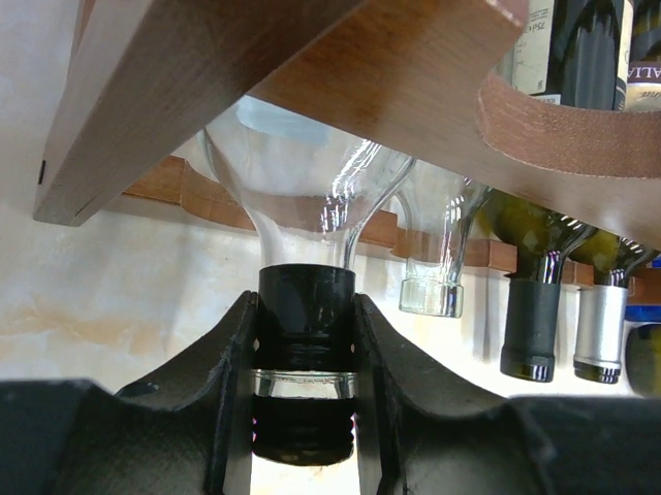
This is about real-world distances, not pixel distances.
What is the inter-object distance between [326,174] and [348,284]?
32 mm

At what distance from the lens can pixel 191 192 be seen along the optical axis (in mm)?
153

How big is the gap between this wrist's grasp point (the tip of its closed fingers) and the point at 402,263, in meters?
0.12

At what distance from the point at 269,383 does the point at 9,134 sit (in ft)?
0.40

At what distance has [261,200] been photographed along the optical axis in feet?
0.40

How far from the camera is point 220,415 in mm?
79

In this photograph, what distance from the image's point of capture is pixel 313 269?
0.12 m

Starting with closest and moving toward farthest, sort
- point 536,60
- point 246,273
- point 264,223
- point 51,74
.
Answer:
point 264,223, point 51,74, point 246,273, point 536,60

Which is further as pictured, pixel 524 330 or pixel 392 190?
pixel 524 330

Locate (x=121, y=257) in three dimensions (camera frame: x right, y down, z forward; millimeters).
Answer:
(-79, 4, 164)

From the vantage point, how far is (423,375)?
8.3 cm

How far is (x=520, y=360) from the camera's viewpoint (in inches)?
10.54

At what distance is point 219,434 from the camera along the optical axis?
78 millimetres

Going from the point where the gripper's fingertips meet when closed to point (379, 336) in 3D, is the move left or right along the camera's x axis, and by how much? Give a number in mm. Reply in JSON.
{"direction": "right", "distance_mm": 20}

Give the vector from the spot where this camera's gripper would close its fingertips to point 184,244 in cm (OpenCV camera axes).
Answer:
(-5.2, -2.0, 3.1)

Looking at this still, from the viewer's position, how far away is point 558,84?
255 mm

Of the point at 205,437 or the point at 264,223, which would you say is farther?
the point at 264,223

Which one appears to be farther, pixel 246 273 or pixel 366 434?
pixel 246 273

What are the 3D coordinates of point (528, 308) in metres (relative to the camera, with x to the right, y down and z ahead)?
(0.116, 0.036, 0.269)

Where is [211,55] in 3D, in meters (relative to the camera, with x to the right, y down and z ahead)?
(-0.014, -0.023, 0.052)

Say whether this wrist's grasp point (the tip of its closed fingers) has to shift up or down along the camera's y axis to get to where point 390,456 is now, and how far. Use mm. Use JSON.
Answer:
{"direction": "down", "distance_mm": 19}

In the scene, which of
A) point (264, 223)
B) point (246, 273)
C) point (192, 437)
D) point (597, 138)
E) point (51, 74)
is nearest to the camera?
point (192, 437)

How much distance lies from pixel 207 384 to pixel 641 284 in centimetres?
39.5

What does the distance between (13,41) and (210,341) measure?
5.24 inches

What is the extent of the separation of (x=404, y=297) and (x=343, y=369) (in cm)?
10.6

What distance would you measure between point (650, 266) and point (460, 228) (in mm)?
243

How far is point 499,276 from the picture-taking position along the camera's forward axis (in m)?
0.30
